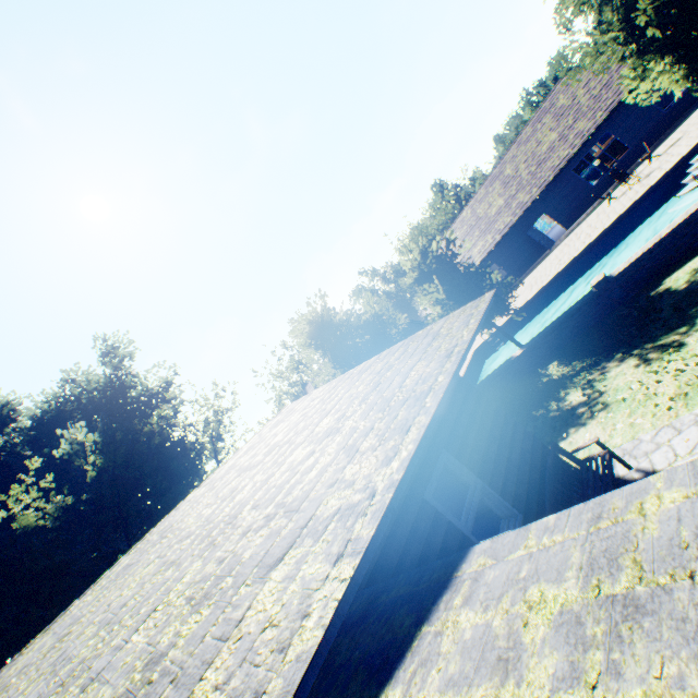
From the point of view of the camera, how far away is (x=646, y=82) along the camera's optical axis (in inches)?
360

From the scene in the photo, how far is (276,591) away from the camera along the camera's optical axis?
105 inches

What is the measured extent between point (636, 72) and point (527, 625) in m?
12.8

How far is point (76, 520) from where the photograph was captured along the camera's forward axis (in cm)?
2705

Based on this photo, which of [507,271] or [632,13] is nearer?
[632,13]

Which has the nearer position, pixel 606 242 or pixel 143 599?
pixel 143 599

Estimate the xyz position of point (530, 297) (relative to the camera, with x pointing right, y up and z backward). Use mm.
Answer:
(10805, 3082, -20766)

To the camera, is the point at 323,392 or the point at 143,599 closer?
the point at 143,599

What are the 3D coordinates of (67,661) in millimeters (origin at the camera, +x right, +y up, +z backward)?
(-3417, -3788, -4230)

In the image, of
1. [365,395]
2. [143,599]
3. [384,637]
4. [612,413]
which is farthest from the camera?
[612,413]

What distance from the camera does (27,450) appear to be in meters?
39.9

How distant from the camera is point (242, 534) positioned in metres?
4.12

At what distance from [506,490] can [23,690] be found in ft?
23.1

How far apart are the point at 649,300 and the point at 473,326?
6820mm

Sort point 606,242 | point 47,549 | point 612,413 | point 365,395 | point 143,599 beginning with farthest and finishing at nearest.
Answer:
1. point 47,549
2. point 606,242
3. point 612,413
4. point 365,395
5. point 143,599

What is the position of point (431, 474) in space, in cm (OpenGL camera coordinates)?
(124, -190, -526)

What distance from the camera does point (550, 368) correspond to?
11297mm

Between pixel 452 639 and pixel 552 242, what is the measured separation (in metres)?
31.5

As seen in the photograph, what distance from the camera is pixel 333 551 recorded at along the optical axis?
8.66 ft

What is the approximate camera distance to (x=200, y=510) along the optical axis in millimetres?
6570

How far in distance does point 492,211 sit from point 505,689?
1347 inches

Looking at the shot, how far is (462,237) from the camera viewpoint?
33281 millimetres

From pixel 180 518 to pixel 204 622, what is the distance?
4837 millimetres
